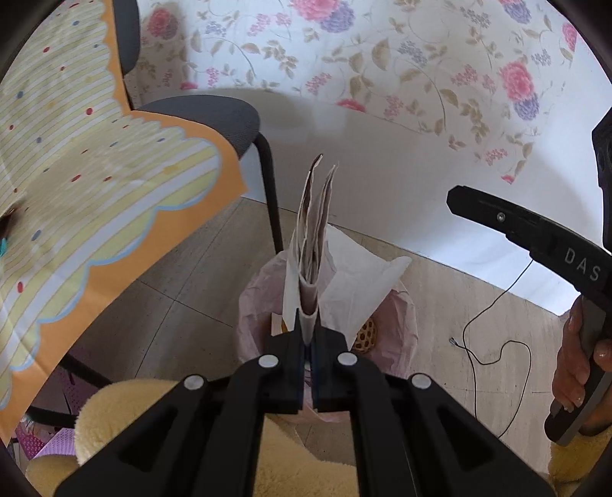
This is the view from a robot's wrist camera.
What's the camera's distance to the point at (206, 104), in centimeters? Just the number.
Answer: 27.2
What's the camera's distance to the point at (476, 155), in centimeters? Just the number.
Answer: 45.4
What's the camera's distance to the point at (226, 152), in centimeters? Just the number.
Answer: 21.9
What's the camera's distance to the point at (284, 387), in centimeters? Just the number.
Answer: 6.9
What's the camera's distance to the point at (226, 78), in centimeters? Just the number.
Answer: 48.6
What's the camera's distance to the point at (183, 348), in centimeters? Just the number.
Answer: 50.8
